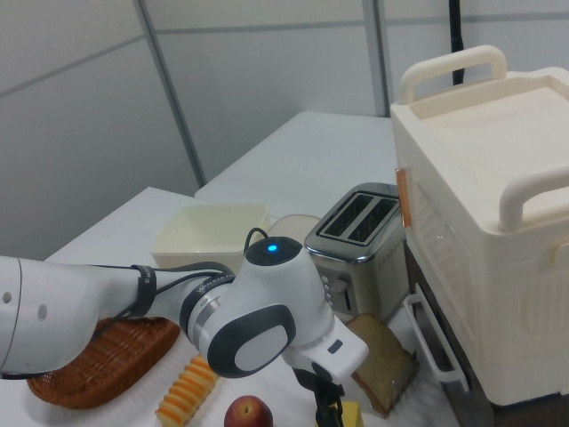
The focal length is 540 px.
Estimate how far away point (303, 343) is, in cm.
69.2
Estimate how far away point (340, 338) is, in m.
0.700
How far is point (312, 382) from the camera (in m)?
0.742
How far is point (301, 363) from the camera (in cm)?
70.3
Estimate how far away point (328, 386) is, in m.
0.746
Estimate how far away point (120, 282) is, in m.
0.637
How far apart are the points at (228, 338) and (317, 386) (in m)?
0.194
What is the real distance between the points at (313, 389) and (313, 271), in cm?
19.2
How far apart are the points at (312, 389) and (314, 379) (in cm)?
2.2
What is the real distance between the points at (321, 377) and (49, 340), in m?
0.375
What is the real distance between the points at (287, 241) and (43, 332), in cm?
29.4
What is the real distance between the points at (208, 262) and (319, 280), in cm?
16.2
